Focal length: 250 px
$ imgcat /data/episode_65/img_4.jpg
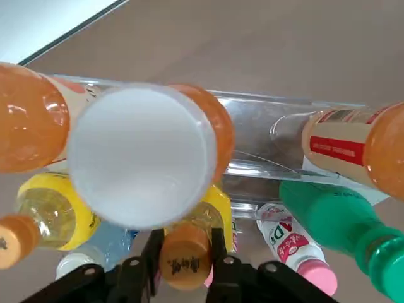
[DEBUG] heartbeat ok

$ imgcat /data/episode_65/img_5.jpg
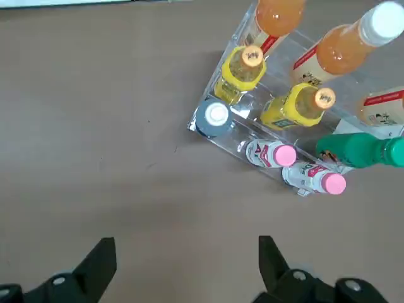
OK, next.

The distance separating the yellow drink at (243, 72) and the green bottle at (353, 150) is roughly twenty-five centimetres.
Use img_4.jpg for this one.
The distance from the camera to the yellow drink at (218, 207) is eighteen centimetres.
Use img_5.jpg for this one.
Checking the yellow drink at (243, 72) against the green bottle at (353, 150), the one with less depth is the yellow drink.
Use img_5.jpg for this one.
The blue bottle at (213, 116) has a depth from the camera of forty-one centimetres.
